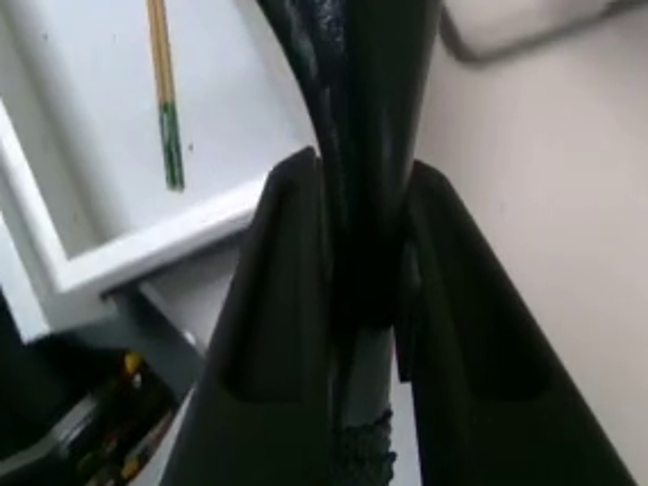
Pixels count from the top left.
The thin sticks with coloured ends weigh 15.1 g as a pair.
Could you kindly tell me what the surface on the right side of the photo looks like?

It is a plain, smooth, pale off-white surface.

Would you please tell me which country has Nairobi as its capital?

Kenya

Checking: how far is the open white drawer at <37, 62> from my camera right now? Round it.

Roughly 61 cm from the viewpoint.

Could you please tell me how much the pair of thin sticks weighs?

15.1 g

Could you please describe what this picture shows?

A black two-fingered gripper holds a glossy dark object, with a white drawer or tray containing a pair of green-tipped chopsticks to the left and a plain pale surface to the right.

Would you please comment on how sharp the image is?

The image is rather soft and slightly blurry.

